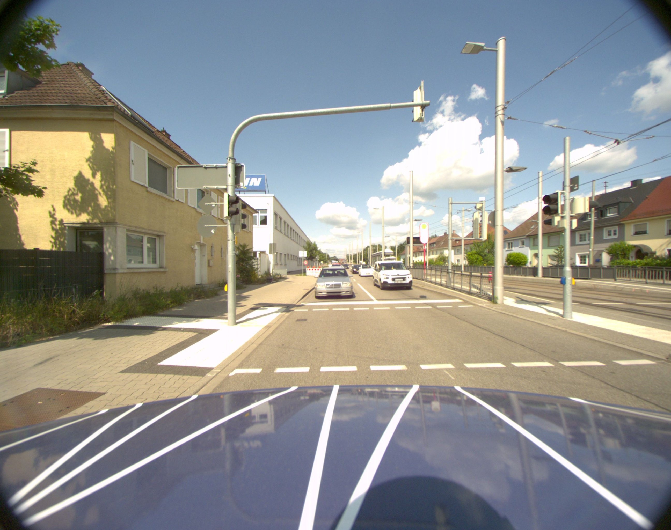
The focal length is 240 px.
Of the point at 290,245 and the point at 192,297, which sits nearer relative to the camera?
the point at 192,297

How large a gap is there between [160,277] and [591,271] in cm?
2436

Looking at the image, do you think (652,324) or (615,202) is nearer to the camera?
(652,324)

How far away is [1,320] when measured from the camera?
4.23 m

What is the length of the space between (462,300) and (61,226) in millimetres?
13496

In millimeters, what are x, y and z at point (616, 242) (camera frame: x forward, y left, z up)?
(23240, -27603, 2438)

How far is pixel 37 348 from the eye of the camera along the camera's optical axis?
4.43m

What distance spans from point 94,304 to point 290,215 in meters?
36.0

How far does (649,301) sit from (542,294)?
3.19 m

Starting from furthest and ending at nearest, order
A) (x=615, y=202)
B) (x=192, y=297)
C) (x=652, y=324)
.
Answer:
(x=615, y=202), (x=192, y=297), (x=652, y=324)

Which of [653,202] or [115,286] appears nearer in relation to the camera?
[115,286]

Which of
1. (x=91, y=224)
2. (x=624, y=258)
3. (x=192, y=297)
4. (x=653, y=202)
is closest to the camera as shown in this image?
(x=91, y=224)

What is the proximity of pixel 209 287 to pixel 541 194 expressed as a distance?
24.7 metres

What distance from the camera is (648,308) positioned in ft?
25.8

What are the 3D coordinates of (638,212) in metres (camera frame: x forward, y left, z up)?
(25.64, -32.83, 6.00)

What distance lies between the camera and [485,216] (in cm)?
1160

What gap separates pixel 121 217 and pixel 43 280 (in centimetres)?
262

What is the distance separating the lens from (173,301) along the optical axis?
8.14 meters

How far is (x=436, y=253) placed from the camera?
6622 cm

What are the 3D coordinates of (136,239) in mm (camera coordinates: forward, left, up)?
(8369, 7119, 986)

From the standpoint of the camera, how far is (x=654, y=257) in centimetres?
2180

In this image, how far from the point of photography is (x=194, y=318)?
6954 mm

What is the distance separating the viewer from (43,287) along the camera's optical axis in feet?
18.6
